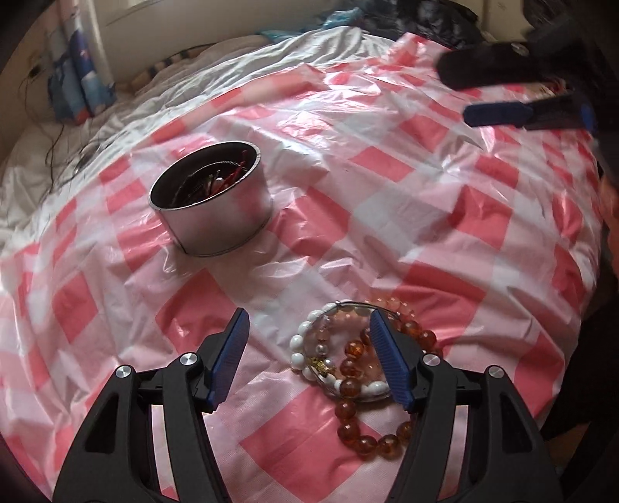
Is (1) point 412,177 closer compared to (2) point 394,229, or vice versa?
(2) point 394,229

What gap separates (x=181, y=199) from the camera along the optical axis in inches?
7.40

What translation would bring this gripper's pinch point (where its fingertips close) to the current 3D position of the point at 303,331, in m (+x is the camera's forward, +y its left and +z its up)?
(0.003, 0.002, -0.011)

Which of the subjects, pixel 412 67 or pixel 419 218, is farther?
pixel 412 67

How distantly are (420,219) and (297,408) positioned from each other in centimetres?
14.7

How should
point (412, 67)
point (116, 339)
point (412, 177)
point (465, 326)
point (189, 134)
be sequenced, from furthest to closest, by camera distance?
point (412, 67) → point (189, 134) → point (412, 177) → point (116, 339) → point (465, 326)

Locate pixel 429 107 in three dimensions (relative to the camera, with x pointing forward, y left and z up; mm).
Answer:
(279, -186, 220)

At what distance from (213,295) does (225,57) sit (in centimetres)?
87.5

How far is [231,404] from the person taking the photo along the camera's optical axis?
4.24 inches

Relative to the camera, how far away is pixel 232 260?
0.548 feet

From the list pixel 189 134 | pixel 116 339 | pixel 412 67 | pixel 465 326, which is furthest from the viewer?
pixel 412 67

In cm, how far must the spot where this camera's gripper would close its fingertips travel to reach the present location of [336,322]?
2.0

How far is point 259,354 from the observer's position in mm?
131

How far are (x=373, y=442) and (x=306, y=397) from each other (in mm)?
45

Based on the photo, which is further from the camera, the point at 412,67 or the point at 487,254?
the point at 412,67

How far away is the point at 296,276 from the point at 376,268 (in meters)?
0.054

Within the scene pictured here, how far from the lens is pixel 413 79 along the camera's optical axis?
361mm

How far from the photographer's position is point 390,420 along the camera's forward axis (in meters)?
0.097

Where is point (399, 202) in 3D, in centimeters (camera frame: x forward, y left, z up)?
(16.3, -6.7, 3.6)

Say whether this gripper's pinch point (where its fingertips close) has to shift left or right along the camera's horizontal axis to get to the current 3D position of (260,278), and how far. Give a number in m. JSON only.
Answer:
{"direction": "left", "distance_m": 0.031}

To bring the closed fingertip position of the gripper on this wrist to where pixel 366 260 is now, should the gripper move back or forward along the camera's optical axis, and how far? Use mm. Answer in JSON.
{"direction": "forward", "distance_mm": 27}

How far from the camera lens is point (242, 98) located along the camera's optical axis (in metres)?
0.333

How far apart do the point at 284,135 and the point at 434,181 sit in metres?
0.166

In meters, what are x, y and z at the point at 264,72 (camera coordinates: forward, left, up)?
(0.461, 0.106, 0.442)

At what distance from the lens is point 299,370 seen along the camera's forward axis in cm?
12.4

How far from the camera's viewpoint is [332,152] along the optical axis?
0.219 metres

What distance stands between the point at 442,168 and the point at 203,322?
0.270 meters
